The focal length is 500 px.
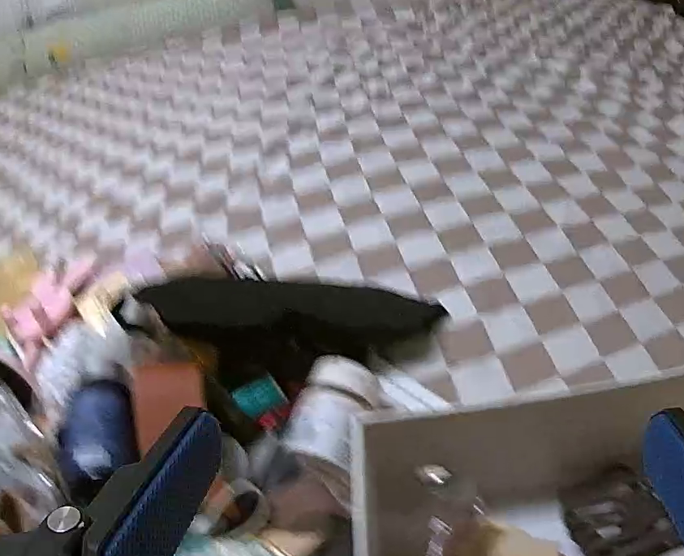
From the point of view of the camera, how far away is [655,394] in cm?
21.6

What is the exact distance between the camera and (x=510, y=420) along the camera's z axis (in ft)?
0.741

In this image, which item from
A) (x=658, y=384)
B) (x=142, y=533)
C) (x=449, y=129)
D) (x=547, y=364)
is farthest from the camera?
(x=449, y=129)

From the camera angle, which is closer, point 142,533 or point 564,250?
point 142,533

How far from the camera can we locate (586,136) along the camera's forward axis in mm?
561

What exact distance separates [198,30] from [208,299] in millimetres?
834

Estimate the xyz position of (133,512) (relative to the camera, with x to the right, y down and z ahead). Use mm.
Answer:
(-39, 41, 77)

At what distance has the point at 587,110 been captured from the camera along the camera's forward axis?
607 mm

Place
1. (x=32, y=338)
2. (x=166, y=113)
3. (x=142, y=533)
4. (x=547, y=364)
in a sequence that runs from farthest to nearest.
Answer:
(x=166, y=113), (x=32, y=338), (x=547, y=364), (x=142, y=533)

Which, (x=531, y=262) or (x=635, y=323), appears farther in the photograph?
(x=531, y=262)

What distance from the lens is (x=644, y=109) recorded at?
1.964 ft

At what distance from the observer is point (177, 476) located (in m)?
0.093

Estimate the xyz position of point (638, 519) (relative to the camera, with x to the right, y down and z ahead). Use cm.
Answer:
(15.1, 13.2, 21.0)

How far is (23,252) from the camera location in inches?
19.48

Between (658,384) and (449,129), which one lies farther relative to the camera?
(449,129)

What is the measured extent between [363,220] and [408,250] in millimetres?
63

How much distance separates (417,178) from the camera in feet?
1.741

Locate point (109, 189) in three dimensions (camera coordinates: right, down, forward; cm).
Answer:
(-30.2, -10.8, 58.6)

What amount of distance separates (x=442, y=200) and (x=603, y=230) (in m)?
0.167

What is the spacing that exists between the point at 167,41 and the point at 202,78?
244 millimetres

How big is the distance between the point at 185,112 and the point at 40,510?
1.993ft

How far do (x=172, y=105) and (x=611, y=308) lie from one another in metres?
0.690

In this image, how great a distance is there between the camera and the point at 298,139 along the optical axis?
2.015ft
